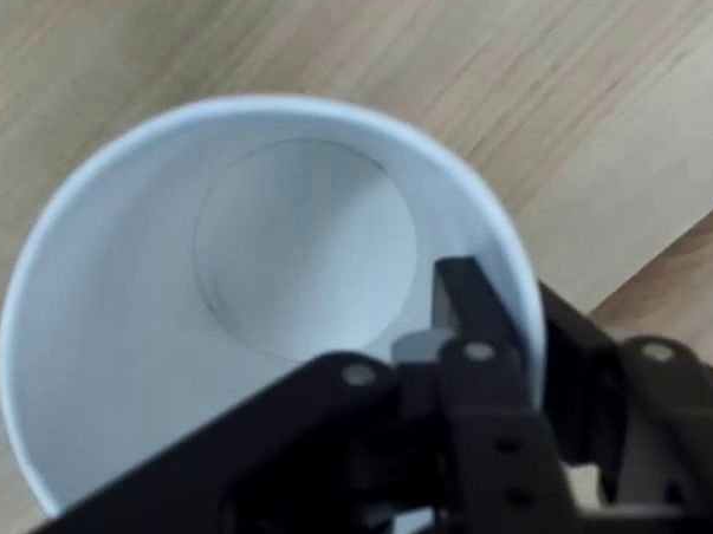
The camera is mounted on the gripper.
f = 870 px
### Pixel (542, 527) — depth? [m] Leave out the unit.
0.087

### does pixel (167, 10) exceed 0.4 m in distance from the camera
no

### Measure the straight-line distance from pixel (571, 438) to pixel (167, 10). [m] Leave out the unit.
0.151

